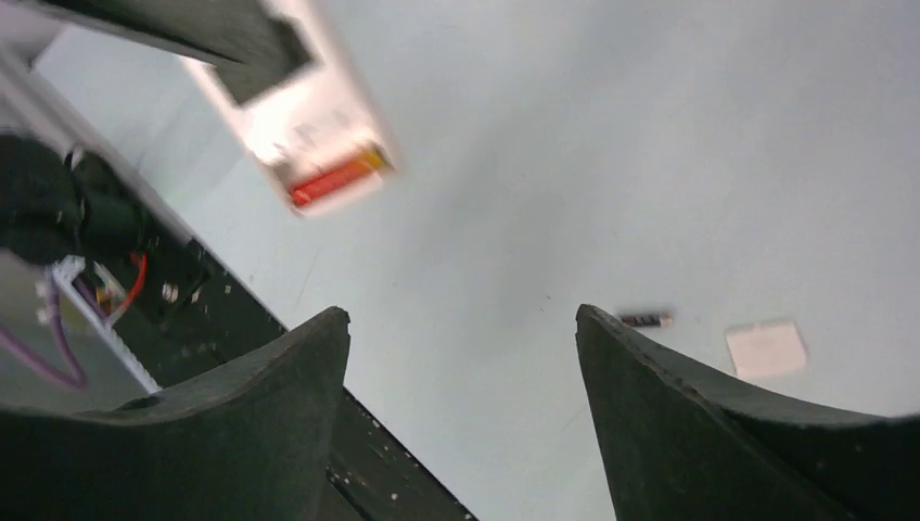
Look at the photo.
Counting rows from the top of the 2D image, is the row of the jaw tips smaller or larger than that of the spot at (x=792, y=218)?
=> The row number is larger for the jaw tips.
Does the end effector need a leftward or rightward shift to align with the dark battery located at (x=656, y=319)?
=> Right, no doubt.
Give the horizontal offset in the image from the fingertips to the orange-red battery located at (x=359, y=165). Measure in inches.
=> From here, 1.6 inches to the left.
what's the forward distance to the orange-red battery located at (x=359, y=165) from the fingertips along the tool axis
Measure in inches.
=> Around 2.5 inches to go.
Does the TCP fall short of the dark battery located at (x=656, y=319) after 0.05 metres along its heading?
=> yes
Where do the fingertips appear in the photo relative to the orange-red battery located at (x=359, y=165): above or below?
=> In the photo, the fingertips are below the orange-red battery located at (x=359, y=165).
